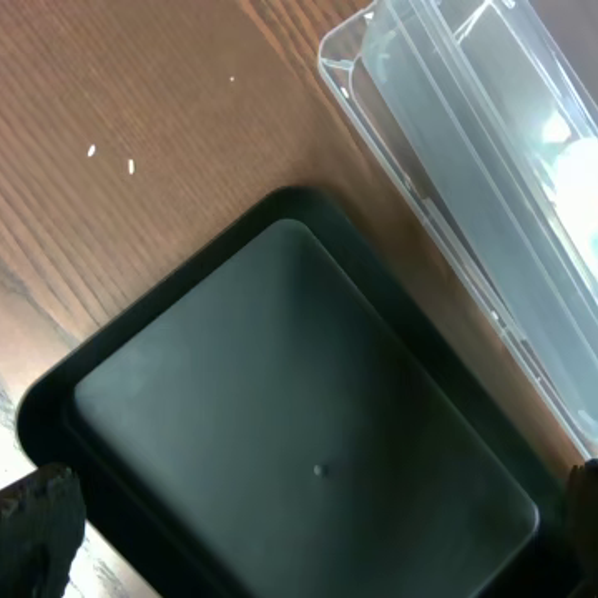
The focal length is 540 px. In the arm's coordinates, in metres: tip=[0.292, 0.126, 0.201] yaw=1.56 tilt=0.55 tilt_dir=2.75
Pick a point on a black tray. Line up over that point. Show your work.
Black tray: pixel (298, 455)
Where the gripper would land: (235, 380)
Error right in the picture ≈ 0.035 m
Error up in the picture ≈ -0.043 m
Picture right, in the arm's axes = (cos(yaw), sin(yaw)) = (cos(1.56), sin(1.56)) = (0.011, 1.000)
Picture up, in the arm's axes = (-sin(yaw), cos(yaw)) = (-1.000, 0.011)
Move = error right * picture right + error up * picture up = 0.035 * (0.011, 1.000) + (-0.043) * (-1.000, 0.011) = (0.043, 0.035) m
Goal = tip + move = (0.292, 0.126) + (0.043, 0.035) = (0.335, 0.161) m
Length of the move = sqrt(0.043^2 + 0.035^2) = 0.055 m
Lined up before the move (within 0.02 m)? 0.055 >= 0.02, so no
